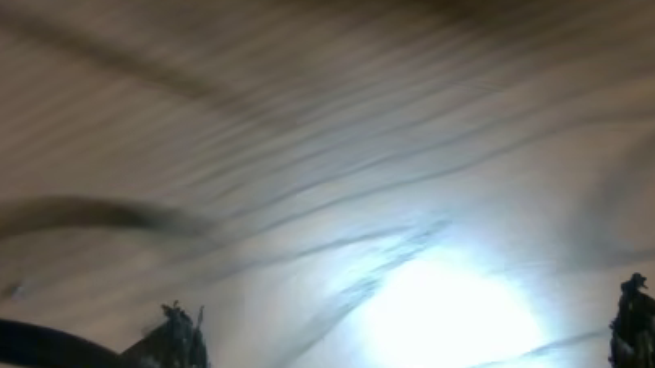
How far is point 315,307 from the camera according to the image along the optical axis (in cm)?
19.7

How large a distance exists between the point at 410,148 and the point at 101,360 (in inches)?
5.54

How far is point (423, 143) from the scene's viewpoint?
0.175 metres

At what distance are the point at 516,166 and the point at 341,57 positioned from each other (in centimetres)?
6.9

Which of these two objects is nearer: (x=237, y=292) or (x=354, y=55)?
(x=354, y=55)

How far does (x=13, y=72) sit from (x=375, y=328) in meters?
0.151

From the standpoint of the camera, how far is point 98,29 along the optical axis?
177 millimetres

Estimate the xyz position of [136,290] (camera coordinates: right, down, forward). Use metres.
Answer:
(-0.068, 0.039, 0.203)

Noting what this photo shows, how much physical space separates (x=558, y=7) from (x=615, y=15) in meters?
0.019

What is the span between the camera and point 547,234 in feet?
0.586

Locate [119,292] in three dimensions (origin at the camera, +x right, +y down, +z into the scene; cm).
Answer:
(-7.5, 3.9, 20.4)

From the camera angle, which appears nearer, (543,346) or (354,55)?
(354,55)

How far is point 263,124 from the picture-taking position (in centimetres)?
17.9

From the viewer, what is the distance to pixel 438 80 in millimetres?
168

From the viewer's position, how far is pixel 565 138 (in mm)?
168

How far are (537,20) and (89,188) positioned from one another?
16.1cm

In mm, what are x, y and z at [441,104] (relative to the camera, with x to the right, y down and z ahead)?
(38, -26, 170)

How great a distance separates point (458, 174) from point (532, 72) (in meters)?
0.042

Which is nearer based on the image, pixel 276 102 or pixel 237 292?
pixel 276 102

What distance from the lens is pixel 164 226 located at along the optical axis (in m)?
0.194

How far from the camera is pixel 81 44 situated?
17.9cm
